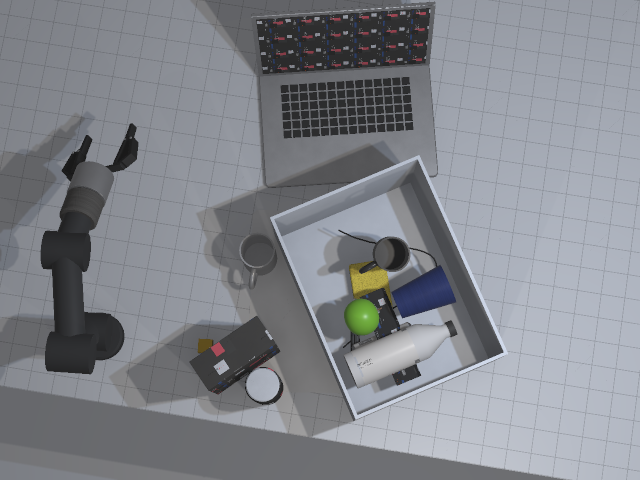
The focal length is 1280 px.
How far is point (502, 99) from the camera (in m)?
2.61
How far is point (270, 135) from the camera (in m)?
2.59
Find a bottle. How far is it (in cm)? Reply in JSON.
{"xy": [396, 352], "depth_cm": 236.4}
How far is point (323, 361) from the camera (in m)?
2.53
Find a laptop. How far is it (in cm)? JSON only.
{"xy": [344, 92], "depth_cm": 260.3}
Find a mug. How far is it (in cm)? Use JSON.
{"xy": [257, 256], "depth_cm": 256.0}
